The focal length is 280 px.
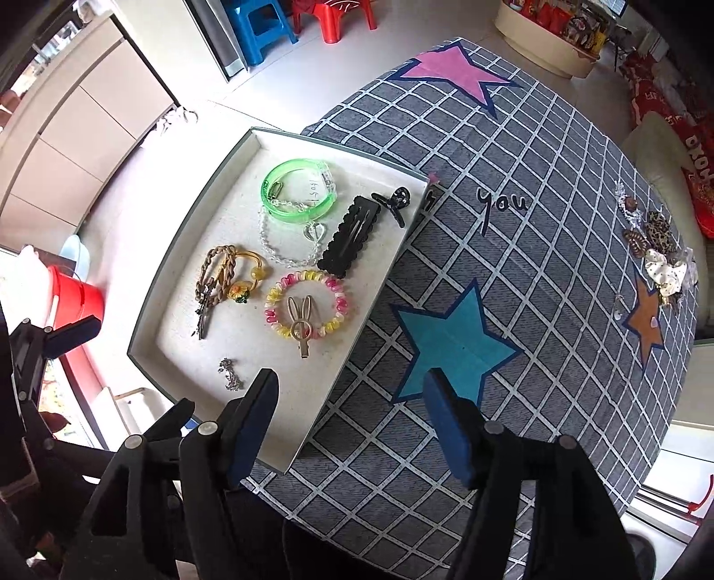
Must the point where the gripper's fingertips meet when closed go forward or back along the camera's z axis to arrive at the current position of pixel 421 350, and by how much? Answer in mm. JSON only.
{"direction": "forward", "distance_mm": 106}

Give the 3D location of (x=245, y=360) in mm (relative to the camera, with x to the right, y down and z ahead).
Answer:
(-97, 52, 238)

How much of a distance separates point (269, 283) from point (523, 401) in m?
0.27

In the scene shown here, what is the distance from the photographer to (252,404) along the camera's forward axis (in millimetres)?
87

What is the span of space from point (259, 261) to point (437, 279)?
166 mm

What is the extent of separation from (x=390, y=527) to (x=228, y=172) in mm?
412

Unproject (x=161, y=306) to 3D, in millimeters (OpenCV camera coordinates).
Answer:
(-206, 2, 250)

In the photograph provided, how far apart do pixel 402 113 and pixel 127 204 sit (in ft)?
4.50

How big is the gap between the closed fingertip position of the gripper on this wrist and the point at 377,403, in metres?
0.12

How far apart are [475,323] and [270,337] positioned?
188mm

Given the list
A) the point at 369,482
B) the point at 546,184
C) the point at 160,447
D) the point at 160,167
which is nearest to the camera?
the point at 160,447

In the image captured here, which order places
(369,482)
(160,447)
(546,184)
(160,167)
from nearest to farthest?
(160,447), (369,482), (546,184), (160,167)

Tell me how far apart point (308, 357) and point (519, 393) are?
206 mm

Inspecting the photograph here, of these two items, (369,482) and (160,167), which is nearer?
(369,482)

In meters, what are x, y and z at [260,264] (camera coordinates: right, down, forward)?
(-0.082, -0.037, 0.244)

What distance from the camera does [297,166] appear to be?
26.0 cm

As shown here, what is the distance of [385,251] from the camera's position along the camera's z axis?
0.804ft

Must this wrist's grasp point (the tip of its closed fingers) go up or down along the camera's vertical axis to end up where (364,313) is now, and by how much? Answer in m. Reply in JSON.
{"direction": "up", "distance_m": 0.029}

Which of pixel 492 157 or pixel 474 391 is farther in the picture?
pixel 492 157

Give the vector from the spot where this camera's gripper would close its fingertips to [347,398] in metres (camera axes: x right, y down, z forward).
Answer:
(-0.003, 0.046, 0.104)

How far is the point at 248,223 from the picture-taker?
0.26 metres

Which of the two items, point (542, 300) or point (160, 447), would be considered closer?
point (160, 447)

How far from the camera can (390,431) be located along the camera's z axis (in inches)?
8.89

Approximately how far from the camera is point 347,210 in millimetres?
253

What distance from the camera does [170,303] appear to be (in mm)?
255

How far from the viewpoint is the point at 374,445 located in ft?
0.74

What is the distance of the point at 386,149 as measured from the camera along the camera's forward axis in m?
0.26
